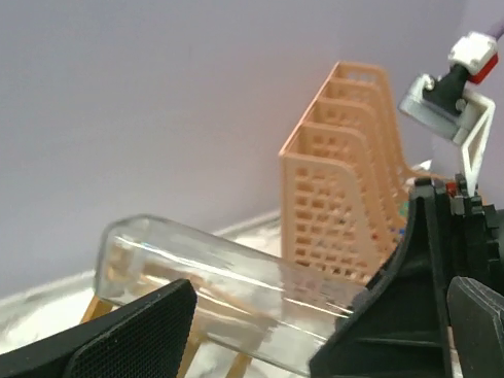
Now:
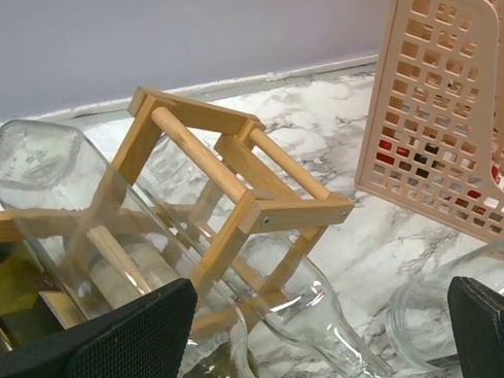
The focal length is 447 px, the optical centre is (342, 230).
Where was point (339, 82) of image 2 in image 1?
[259, 235]
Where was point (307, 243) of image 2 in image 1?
[244, 358]
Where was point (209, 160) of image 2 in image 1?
hidden
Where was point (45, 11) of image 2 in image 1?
[8, 217]
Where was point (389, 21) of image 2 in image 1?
[282, 185]
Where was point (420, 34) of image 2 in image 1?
[306, 189]
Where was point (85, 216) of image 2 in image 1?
hidden
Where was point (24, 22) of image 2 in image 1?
out of view
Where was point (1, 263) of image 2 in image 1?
out of view
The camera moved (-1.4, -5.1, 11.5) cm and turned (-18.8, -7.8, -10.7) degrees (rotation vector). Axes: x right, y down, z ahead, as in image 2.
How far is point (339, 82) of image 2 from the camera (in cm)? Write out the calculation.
Same point in image 1: (259, 235)
Lens distortion: small
Without the rotation = (259, 235) rotated by (18.8, 7.8, 10.7) degrees = (333, 74)
Disparity in y = 74 - 82 = -8 px, too small to triangulate
Estimated depth ≈ 66.2 cm
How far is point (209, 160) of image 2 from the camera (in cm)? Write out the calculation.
Same point in image 1: hidden, so can't triangulate
Estimated depth ≈ 27.7 cm
